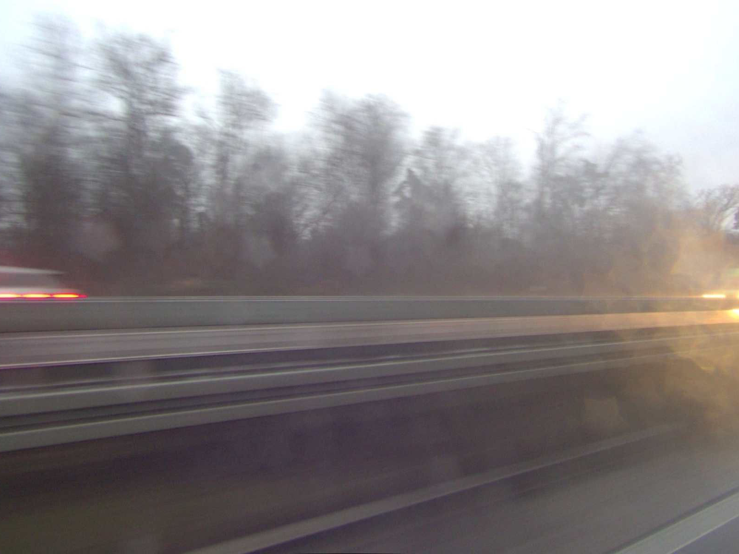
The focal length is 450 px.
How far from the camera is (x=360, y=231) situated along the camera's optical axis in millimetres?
33643

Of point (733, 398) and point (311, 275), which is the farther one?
point (311, 275)

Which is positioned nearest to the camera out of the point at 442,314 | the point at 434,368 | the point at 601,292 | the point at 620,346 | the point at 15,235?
the point at 434,368

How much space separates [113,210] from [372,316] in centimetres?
726

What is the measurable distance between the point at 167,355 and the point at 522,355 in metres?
3.43

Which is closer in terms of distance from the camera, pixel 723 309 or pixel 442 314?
pixel 442 314

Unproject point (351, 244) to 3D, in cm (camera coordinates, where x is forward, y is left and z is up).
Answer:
(3232, 131, 220)

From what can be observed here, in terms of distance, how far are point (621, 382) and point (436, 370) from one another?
335 cm

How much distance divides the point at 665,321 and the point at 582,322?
56.4 inches

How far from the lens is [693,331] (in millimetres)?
7119

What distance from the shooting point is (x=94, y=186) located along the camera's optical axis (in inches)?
346

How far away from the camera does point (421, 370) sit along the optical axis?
4164mm

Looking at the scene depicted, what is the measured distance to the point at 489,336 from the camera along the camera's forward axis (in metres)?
5.81

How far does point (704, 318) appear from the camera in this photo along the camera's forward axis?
7.19 meters

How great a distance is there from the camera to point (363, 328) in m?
4.19

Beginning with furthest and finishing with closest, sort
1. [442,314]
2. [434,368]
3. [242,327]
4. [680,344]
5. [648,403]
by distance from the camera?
[680,344], [648,403], [442,314], [434,368], [242,327]

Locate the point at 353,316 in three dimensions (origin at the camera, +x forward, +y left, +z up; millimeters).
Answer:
(3929, 142, -332)

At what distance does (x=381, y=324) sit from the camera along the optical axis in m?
4.10

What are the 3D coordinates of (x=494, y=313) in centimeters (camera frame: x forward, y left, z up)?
(488, -132, -37)

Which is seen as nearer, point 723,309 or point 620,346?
point 620,346

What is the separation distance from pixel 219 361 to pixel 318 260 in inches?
1161

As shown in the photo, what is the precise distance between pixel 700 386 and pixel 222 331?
5.70 meters

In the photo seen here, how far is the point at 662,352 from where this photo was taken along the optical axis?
6226mm
